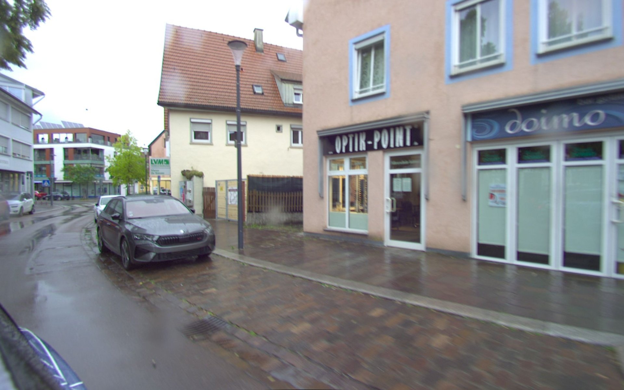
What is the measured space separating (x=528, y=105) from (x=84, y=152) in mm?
70377

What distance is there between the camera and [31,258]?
723 cm

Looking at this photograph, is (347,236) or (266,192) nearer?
(347,236)

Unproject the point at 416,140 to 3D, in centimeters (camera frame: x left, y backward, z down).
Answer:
(-247, -732, -117)

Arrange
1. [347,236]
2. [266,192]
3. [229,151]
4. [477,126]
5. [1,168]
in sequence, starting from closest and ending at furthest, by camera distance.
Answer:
[477,126], [347,236], [266,192], [229,151], [1,168]

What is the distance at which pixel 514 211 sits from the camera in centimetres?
608

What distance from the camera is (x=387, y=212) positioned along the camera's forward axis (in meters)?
7.92

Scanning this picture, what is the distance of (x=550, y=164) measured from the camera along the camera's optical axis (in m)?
5.70

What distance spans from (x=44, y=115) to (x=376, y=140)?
3762 centimetres

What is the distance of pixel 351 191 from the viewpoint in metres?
10.2

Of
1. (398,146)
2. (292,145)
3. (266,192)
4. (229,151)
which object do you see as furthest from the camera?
(292,145)

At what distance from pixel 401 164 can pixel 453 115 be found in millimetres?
1571

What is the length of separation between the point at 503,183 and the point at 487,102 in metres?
1.52

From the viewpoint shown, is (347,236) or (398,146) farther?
(347,236)

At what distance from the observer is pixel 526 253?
617cm

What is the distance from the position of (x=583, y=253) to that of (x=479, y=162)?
224 centimetres

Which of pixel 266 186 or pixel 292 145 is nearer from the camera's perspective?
pixel 266 186

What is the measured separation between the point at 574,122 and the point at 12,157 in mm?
36303

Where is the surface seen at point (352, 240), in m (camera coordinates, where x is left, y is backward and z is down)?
(-1.19, -8.49, 1.18)

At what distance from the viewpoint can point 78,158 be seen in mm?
59570

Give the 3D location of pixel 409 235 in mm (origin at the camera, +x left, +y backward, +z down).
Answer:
(-2446, -7777, 980)

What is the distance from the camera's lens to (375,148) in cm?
802

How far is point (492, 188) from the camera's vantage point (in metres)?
6.35
